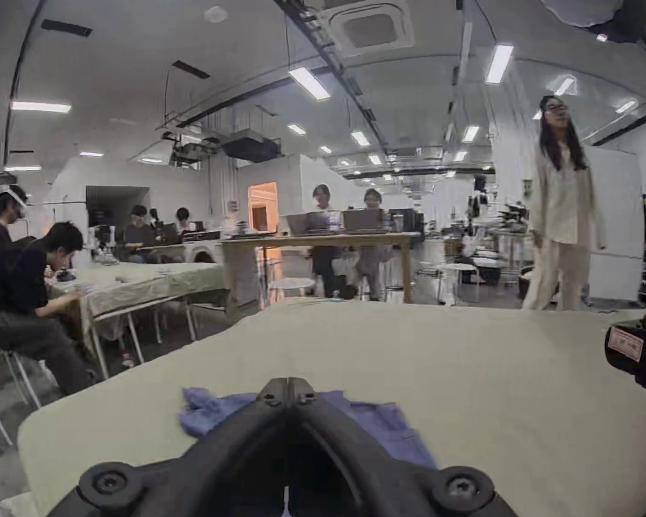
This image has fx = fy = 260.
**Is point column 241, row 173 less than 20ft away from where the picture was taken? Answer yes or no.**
no

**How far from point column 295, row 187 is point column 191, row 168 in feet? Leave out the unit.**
10.7

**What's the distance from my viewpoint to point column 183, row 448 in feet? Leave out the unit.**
0.9

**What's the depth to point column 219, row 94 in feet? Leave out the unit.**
16.7

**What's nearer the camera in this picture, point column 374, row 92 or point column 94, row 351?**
point column 94, row 351

